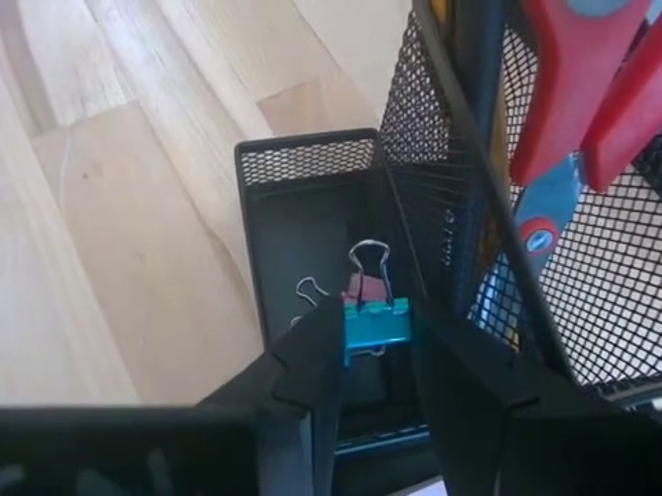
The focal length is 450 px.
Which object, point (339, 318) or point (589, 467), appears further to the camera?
point (339, 318)

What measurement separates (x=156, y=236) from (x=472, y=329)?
143 millimetres

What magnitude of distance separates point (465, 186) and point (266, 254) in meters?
0.09

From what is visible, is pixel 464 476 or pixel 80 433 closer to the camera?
pixel 80 433

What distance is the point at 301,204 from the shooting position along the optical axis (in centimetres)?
18.8

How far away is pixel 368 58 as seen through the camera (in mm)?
227

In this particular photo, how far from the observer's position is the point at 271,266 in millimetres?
178

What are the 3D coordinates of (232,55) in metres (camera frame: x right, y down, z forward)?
(-0.049, -0.096, 0.222)

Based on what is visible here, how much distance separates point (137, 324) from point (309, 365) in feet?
0.41

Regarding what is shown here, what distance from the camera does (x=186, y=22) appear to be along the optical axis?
227 mm

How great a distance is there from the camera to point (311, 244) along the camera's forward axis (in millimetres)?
183

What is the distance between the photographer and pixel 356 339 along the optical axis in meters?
0.10

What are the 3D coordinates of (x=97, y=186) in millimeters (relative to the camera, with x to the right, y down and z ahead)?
(-99, -26, 190)

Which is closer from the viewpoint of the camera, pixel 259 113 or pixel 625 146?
pixel 625 146

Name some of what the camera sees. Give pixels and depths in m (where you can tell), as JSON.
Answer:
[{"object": "small teal binder clip", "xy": [375, 328], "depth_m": 0.101}, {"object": "pink clip", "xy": [367, 284]}, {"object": "black mesh organizer", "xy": [315, 207]}]

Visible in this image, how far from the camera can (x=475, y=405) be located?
0.221ft

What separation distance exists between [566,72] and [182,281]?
14.8 centimetres

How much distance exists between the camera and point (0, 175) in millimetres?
189
